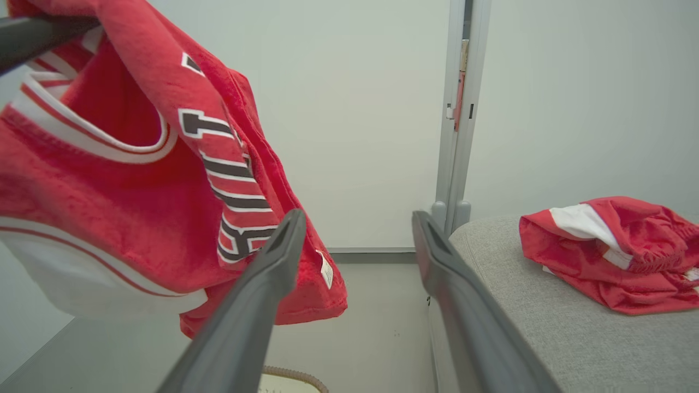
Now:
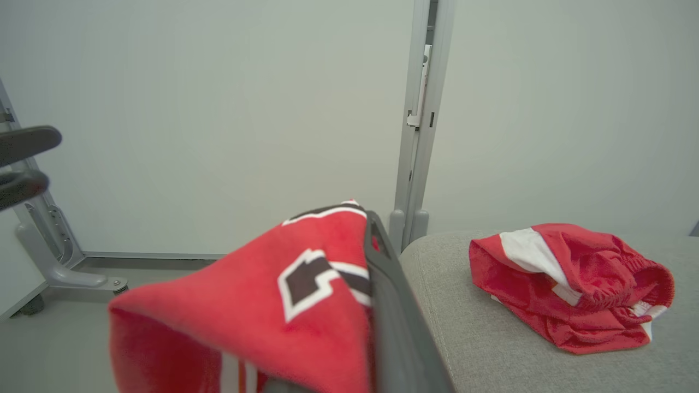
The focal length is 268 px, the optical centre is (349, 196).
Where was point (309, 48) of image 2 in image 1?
[352, 53]
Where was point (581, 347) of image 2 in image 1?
[635, 309]
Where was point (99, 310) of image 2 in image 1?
hidden
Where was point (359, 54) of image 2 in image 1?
[398, 54]
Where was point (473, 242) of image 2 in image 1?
[523, 218]
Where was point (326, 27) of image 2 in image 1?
[367, 32]
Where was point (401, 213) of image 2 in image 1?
[442, 204]
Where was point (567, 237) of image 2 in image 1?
[616, 204]
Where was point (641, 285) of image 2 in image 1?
[694, 252]
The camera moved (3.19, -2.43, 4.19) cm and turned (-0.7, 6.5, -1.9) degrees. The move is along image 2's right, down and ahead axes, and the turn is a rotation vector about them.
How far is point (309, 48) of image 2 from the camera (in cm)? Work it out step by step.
Match in image 1: (352, 53)
Lens distortion: small
Without the rotation = (352, 53) rotated by (0.7, -6.5, 1.9) degrees = (326, 48)
Disparity in x = 326 - 309 = 17 px
Pixels from centre = 326 - 349 = -23 px
Depth = (focal length * move right - pixels from centre * move ahead) / disparity = (268 * 3.19 - (-23) * 4.19) / 17 = (854.92 - (-96.37)) / 17 = 951.29 / 17 = 56.0 cm
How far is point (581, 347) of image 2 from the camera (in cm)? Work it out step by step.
Match in image 1: (635, 309)
Lens distortion: too large to triangulate
Estimated depth ≈ 23.8 cm
